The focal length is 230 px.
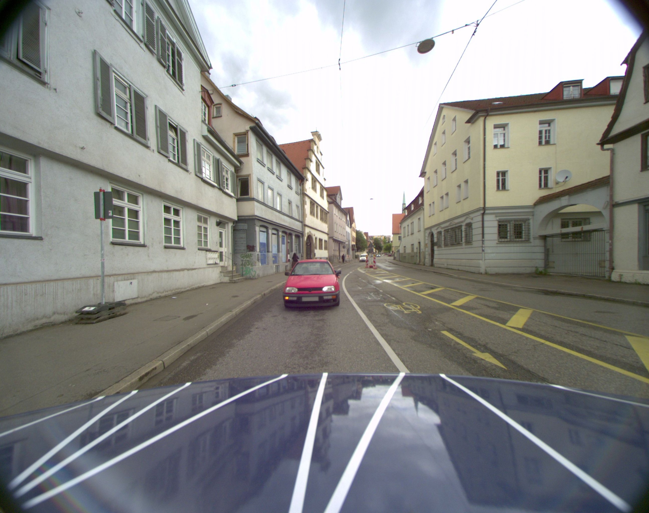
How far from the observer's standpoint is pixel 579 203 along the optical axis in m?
12.2

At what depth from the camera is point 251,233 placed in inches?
558

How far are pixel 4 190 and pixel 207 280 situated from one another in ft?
22.3

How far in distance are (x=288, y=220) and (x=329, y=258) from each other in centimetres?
1834

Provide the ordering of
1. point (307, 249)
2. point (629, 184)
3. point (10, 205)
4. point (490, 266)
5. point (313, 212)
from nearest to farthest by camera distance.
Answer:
point (10, 205), point (629, 184), point (490, 266), point (307, 249), point (313, 212)

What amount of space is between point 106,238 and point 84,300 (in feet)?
5.40

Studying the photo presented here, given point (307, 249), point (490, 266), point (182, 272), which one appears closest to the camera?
point (182, 272)

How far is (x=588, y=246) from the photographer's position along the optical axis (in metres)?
14.7

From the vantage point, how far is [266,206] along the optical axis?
1568 cm

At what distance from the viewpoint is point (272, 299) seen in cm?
910

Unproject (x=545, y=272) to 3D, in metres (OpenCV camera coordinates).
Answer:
(13.73, 0.87, 14.25)

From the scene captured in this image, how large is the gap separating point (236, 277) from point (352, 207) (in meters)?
53.6

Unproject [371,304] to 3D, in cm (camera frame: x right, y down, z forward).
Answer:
(152, 151, 749)

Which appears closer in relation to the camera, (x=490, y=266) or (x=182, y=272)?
(x=182, y=272)

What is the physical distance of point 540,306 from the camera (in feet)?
22.9

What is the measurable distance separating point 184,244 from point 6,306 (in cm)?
539

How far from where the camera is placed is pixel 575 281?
1187cm

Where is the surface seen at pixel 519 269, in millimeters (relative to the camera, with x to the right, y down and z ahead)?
(12915, 697, 15197)

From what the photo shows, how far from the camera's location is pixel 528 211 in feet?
49.5

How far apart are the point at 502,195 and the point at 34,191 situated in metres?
20.7

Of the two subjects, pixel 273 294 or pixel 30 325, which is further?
pixel 273 294

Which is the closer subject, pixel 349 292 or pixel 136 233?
pixel 136 233

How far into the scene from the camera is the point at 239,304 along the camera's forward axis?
294 inches
